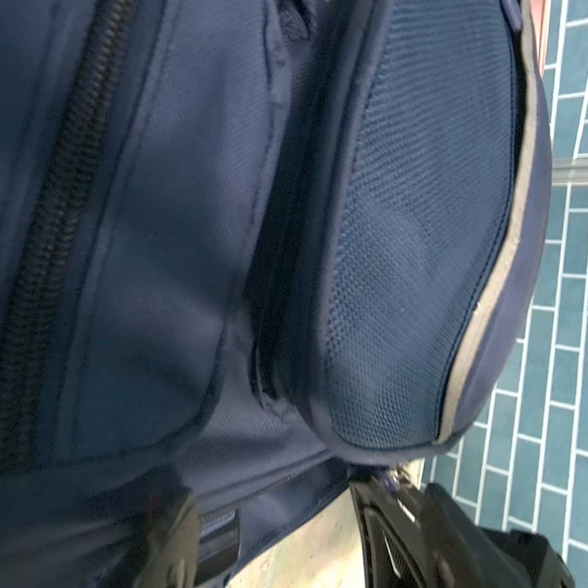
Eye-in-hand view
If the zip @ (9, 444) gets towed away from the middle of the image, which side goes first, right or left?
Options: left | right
left
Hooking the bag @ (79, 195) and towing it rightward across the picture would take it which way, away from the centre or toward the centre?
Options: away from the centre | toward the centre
toward the centre
